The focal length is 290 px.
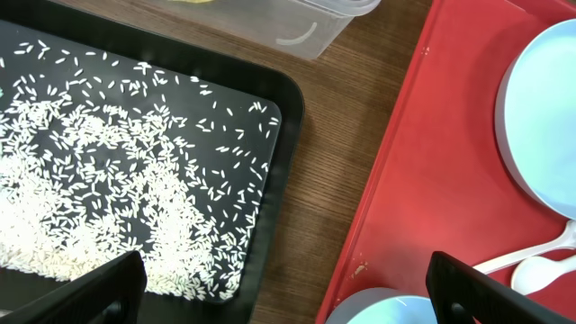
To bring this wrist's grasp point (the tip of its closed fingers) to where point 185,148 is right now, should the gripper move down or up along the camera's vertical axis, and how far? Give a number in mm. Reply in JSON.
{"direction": "up", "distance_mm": 45}

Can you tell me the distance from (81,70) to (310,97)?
0.573ft

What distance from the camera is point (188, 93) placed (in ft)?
0.737

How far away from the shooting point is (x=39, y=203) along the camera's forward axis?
0.205 metres

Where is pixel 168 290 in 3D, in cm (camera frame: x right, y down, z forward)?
(-9.0, 9.5, 21.7)

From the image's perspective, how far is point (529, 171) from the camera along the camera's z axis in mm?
267

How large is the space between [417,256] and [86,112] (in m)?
0.287

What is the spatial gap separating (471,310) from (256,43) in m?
0.225

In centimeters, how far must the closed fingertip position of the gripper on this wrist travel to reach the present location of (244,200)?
13.8

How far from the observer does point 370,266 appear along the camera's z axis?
0.244 meters

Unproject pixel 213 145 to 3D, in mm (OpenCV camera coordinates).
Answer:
(-58, -14, 226)

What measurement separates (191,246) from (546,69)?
1.170 feet

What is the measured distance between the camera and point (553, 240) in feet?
0.874

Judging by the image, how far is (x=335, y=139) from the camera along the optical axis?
0.246 meters

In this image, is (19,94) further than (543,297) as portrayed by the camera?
No

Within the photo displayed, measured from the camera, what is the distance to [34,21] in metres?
0.203

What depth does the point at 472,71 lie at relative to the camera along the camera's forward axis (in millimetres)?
266

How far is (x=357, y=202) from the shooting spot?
247 millimetres

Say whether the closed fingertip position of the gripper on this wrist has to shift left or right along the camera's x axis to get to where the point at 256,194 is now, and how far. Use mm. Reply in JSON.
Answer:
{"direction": "left", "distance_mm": 24}

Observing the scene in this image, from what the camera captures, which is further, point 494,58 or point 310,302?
point 494,58

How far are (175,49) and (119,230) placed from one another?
0.136m

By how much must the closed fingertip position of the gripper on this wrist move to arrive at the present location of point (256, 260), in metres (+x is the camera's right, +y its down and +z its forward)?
(-0.022, 0.038, 0.120)

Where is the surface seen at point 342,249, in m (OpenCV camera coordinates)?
(0.045, 0.072, 0.243)

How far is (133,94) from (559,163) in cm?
38.0
